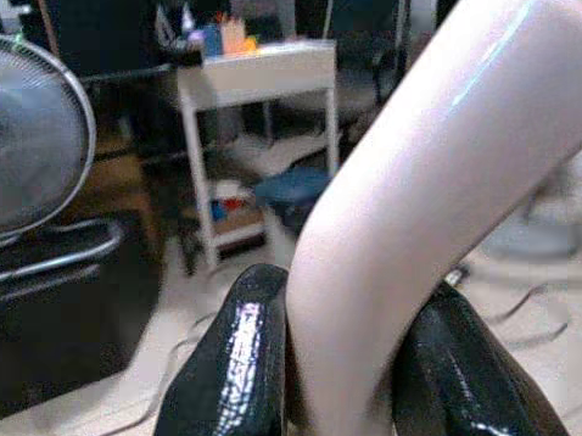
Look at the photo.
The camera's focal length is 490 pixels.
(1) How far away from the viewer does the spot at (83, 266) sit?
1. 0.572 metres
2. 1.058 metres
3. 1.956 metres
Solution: 2
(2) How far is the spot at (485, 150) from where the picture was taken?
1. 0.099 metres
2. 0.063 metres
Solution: 2
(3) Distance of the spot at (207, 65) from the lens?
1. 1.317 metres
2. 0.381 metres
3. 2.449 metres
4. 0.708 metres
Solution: 1
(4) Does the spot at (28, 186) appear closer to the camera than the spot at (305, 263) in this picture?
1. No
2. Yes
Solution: 1
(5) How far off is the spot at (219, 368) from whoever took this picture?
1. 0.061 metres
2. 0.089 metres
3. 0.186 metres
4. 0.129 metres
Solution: 1
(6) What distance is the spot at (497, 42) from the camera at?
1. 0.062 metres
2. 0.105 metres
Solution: 1
